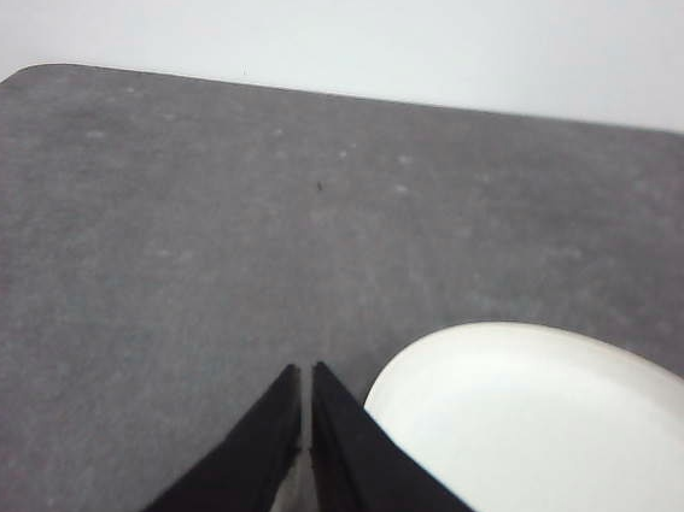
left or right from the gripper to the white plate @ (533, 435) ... Right.
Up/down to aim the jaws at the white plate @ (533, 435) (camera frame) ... Down.
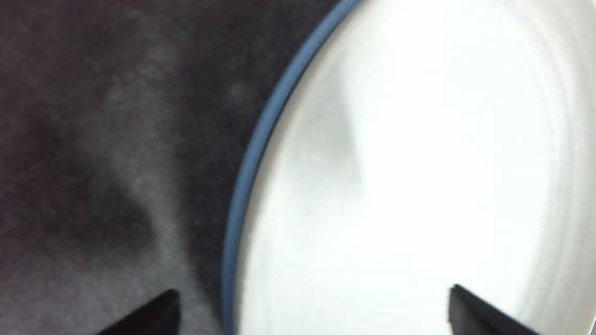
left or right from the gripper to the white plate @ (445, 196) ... Right.
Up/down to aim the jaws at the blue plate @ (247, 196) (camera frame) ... Up.
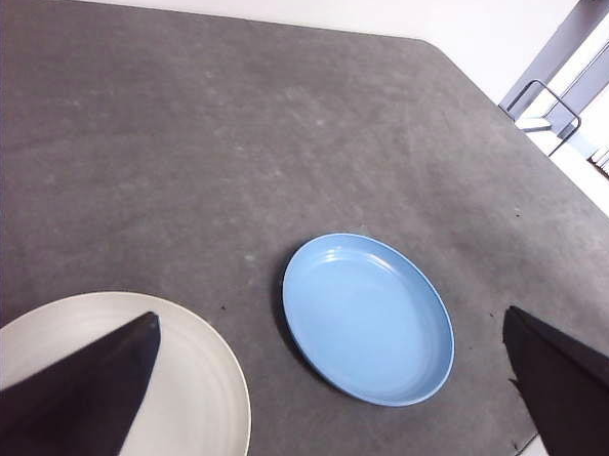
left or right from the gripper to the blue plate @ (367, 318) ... Right.
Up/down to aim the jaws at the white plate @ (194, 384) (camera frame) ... Down.
